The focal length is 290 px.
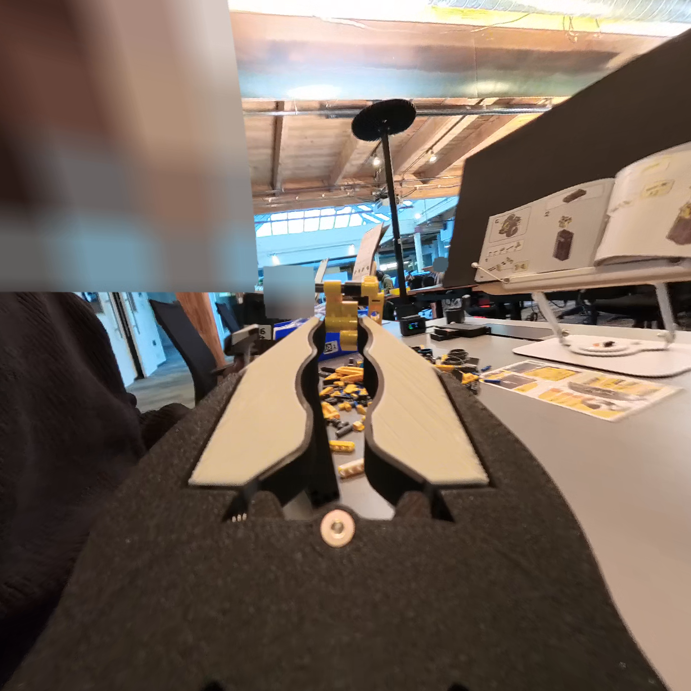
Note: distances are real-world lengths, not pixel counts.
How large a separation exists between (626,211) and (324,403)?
45.5 cm

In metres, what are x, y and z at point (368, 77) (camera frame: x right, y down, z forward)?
(0.192, -2.245, 2.432)

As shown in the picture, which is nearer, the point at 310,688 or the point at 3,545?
the point at 310,688

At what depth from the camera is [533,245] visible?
1.510ft

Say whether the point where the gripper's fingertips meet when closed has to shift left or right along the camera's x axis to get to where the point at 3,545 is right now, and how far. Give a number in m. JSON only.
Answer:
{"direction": "left", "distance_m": 0.212}

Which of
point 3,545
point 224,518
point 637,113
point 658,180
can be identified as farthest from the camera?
point 637,113

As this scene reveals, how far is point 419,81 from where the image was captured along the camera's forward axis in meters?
2.557

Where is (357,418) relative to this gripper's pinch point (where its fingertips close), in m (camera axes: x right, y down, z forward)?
(0.016, 0.112, 0.239)

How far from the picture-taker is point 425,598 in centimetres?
4.4

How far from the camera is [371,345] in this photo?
11.1 centimetres

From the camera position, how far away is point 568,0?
208.6 centimetres

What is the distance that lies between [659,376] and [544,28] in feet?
12.160

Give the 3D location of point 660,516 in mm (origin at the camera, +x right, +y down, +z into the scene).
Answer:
(196, 106, 181)

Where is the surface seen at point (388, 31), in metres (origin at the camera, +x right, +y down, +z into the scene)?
(0.343, -2.498, 2.309)

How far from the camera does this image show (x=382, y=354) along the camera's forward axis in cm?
10.5

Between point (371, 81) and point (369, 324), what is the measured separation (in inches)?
127.14

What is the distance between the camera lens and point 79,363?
28.6 cm

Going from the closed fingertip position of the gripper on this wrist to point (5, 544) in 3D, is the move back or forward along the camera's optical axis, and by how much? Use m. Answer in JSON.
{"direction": "forward", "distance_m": 0.028}

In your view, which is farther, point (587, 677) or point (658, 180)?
point (658, 180)

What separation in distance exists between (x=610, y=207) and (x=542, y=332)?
357 mm

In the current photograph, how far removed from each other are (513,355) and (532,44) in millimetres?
3744

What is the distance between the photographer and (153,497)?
0.198 feet

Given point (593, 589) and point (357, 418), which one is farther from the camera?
point (357, 418)

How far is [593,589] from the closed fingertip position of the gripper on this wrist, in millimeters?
125

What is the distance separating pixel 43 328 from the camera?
0.256 m

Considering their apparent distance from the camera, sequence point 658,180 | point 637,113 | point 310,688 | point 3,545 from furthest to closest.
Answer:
point 637,113 > point 658,180 > point 3,545 > point 310,688

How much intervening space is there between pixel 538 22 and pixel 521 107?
1.911 meters
